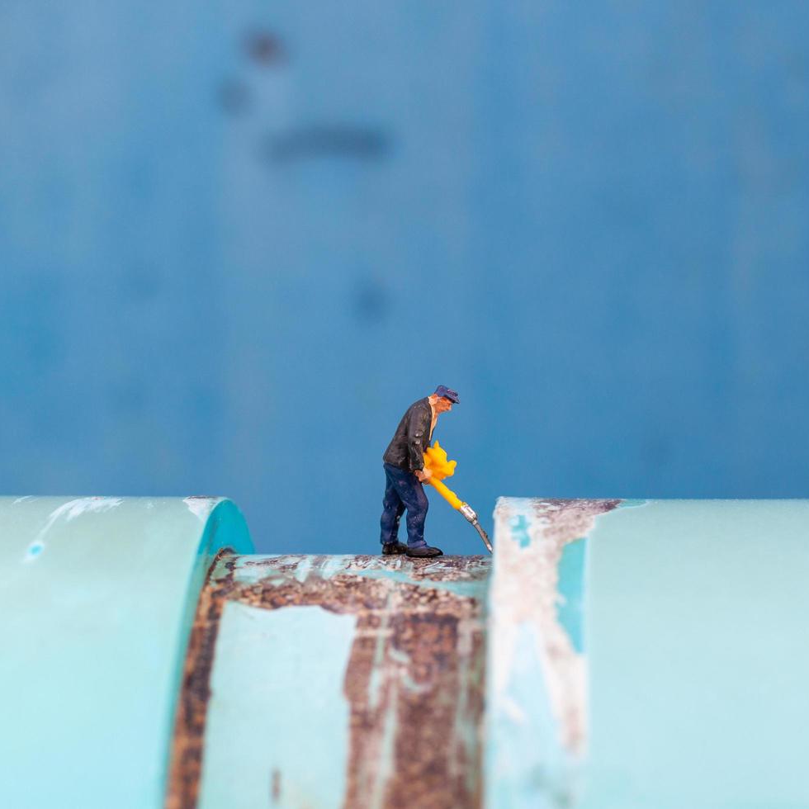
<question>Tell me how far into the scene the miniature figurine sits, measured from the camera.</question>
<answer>20.9 centimetres.</answer>
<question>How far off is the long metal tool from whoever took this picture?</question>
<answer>21.0 centimetres.</answer>
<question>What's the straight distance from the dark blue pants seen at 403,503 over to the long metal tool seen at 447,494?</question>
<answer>0.6 centimetres.</answer>
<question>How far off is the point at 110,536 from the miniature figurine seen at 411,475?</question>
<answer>4.3 centimetres.</answer>
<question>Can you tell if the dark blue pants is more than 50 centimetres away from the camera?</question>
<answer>No.</answer>
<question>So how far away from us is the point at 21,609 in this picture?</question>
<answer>17.0 centimetres.</answer>
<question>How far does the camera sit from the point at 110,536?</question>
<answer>17.5 centimetres.</answer>
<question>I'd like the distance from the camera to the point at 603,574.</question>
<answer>17.0 centimetres.</answer>
